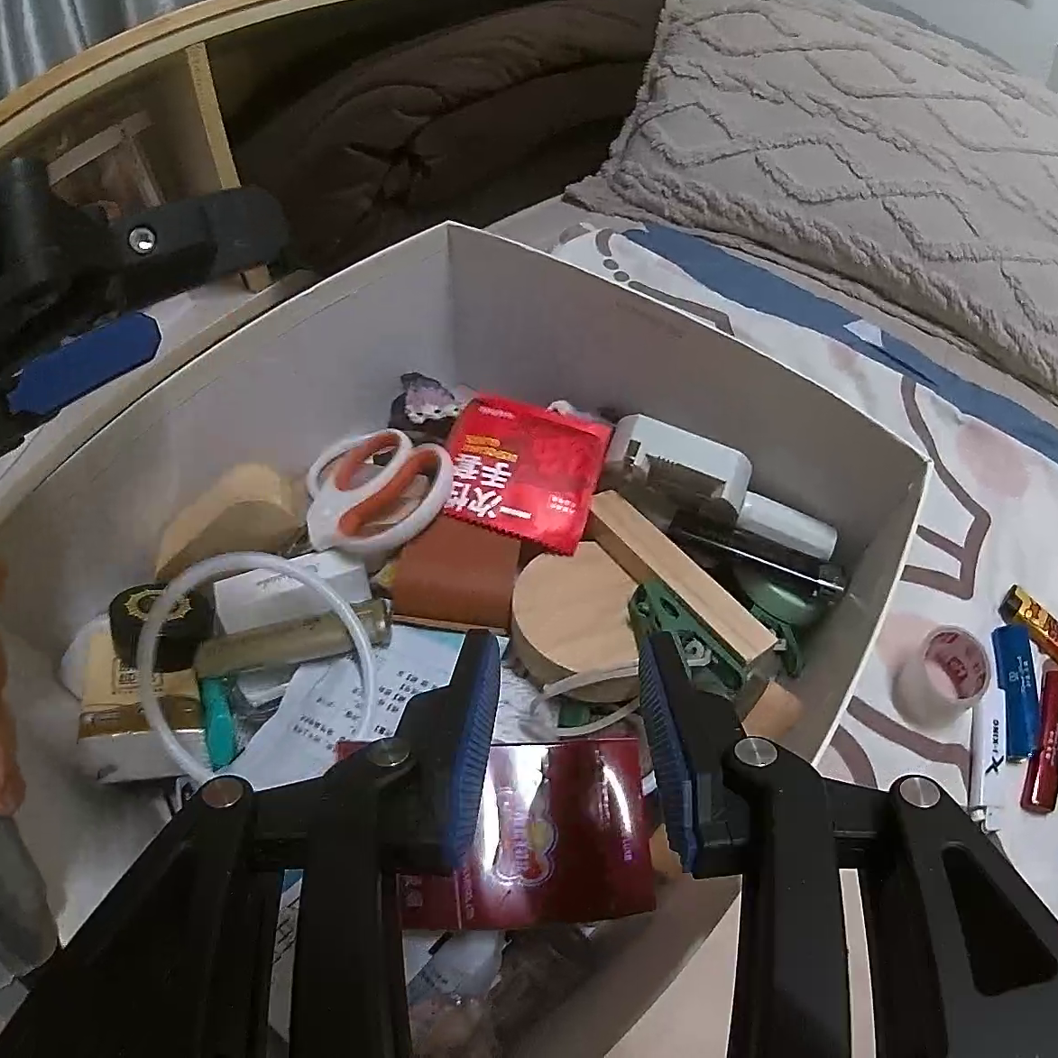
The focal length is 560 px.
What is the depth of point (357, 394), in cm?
28.0
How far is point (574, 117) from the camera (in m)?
0.482
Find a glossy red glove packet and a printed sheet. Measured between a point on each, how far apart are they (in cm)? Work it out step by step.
Glossy red glove packet: pixel (527, 484), depth: about 22.2 cm
Printed sheet: pixel (1044, 517), depth: about 26.9 cm
Gap in the image plane: about 33.1 cm
Depth gap = 26.9 - 22.2 = 4.7 cm
Total distance = sqrt(gap in the image plane^2 + depth gap^2) = sqrt(33.1^2 + 4.7^2) = 33.4 cm
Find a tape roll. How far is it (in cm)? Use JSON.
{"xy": [940, 670], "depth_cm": 21.7}
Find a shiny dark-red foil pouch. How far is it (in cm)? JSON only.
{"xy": [529, 841], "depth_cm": 13.1}
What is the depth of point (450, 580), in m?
0.200
